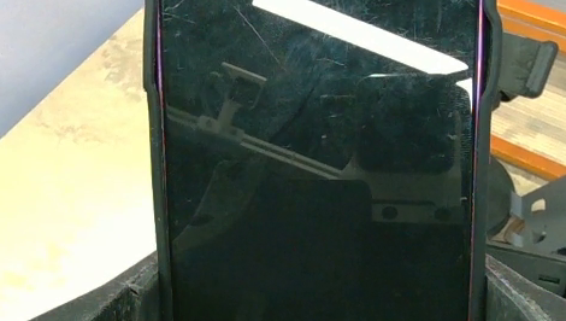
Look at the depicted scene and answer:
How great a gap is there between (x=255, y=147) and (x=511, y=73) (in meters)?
0.275

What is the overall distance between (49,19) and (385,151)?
0.698m

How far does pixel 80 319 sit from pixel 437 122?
0.078 meters

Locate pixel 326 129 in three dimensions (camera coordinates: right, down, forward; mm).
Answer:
(9, -6, 111)

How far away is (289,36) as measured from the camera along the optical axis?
11.1 centimetres

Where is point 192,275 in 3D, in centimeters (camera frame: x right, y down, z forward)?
(-2.0, 2.6, 11.9)

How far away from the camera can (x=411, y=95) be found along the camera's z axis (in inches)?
4.23

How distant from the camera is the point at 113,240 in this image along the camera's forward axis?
56.5cm

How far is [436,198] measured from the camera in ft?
0.355

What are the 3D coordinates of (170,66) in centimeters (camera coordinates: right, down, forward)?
(-2.4, -2.0, 11.7)

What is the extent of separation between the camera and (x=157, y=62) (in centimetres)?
11.7

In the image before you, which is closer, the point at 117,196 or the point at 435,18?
the point at 435,18

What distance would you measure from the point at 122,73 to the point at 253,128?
636 millimetres

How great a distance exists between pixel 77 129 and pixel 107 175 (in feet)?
0.289

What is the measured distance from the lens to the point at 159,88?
11.7cm

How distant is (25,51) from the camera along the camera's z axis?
694mm

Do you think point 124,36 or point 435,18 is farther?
point 124,36

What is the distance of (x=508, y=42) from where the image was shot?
33.6 centimetres

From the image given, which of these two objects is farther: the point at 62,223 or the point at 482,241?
the point at 62,223

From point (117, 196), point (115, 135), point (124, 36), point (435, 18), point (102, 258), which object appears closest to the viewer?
point (435, 18)

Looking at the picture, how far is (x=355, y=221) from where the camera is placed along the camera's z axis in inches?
4.39

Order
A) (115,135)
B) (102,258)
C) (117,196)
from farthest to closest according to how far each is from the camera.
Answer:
1. (115,135)
2. (117,196)
3. (102,258)

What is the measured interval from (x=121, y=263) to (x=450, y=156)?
0.497 metres
